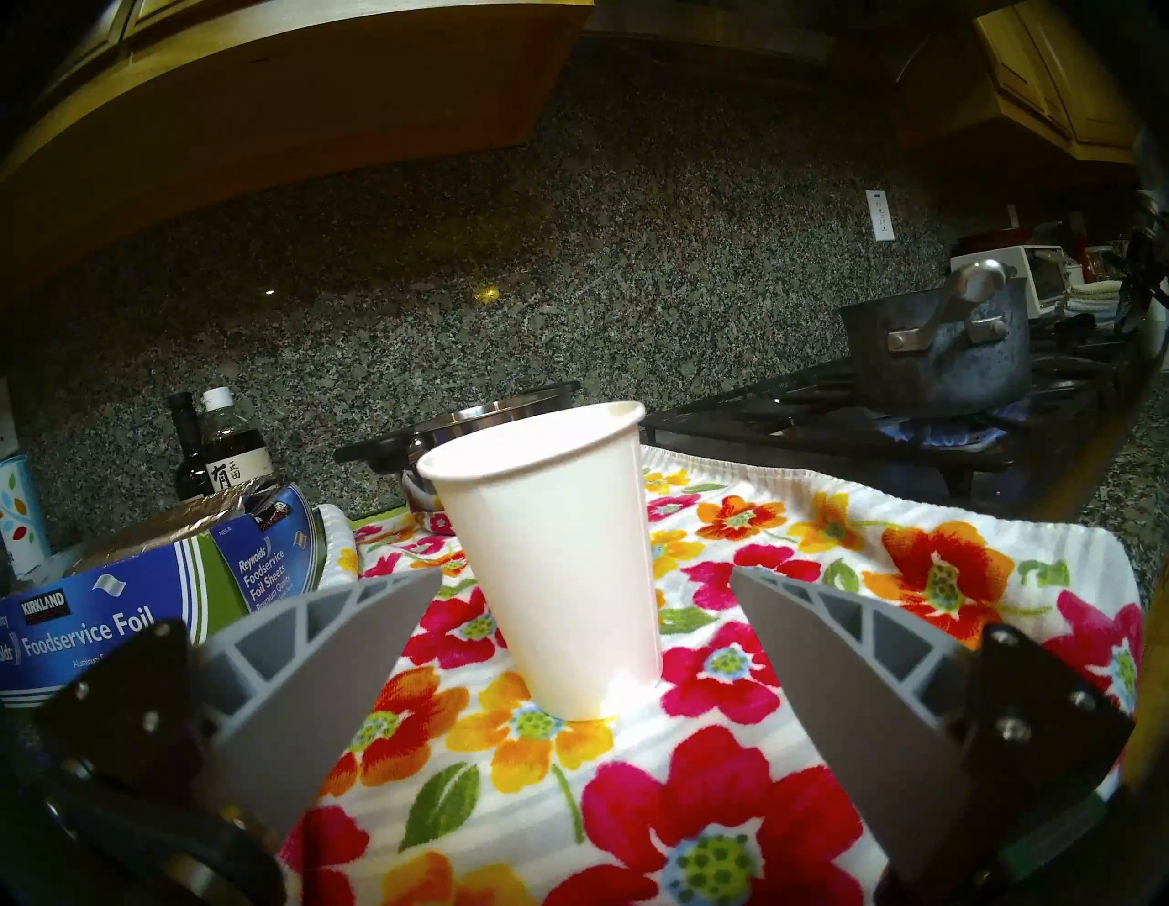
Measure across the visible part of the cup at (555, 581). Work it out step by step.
Actual size ~ 12.7 cm
Edges: (528, 418), (578, 720)
Size in pixels = sqrt((578 - 528)**2 + (720 - 418)**2) = 306 px
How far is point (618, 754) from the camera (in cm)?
14.3
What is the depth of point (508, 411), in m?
0.386
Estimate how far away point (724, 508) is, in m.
0.326
